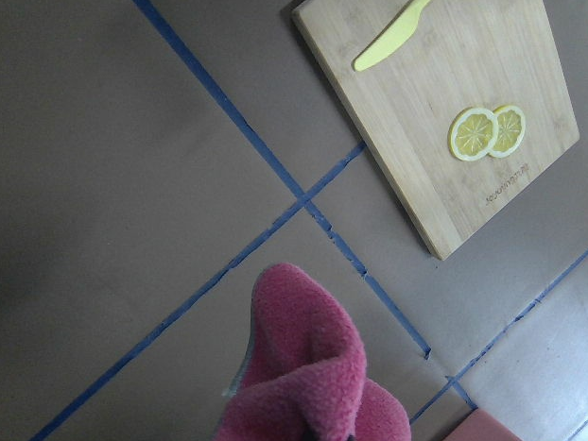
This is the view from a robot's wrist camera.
What's the distance to pixel (529, 37) from the camera position, in mm? Tell me briefly. Answer: Pixel (529, 37) lies at roughly 468 millimetres from the camera.
Camera-to-pixel (240, 319) range, in mm? Tell me briefly. Answer: The range from the camera to pixel (240, 319) is 469 millimetres.
Pixel (250, 74) from pixel (200, 15), distance, in mm? Answer in a sentence. Answer: Pixel (200, 15) lies at a distance from pixel (250, 74) of about 61 millimetres.
Does pixel (250, 74) fall at a range of less than 600 millimetres from the camera? Yes or no? Answer: Yes
How far does pixel (460, 220) lie from the point of view of this shot, in mm? Tell me briefly. Answer: Measured from the camera, pixel (460, 220) is 520 millimetres away.
distance camera pixel (186, 163)
Report lengths in mm. Answer in a sentence. Answer: The distance between the camera and pixel (186, 163) comes out to 393 millimetres.
Range to pixel (200, 15), in mm? Tell me briefly. Answer: The distance from the camera to pixel (200, 15) is 357 millimetres.
Report the depth value at pixel (159, 250). Report lengths in mm. Tell me briefly. Answer: From the lens, pixel (159, 250) is about 410 millimetres away.
